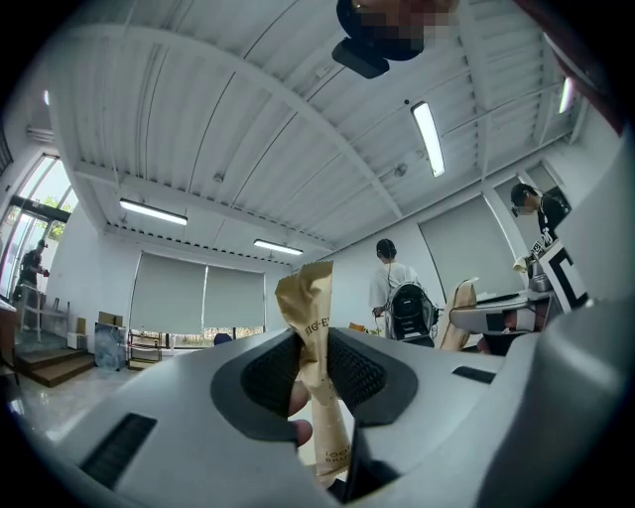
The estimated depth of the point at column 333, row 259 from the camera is 4.1 meters.
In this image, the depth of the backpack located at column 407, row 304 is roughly 1.0 meters.
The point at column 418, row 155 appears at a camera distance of 1.4 meters.
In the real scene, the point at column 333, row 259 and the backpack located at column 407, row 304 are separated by 3.1 meters, point to point.
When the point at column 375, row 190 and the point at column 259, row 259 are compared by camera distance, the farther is the point at column 259, row 259.
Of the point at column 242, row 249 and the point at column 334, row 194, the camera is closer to the point at column 334, row 194.
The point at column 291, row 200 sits 2.4 meters from the camera.
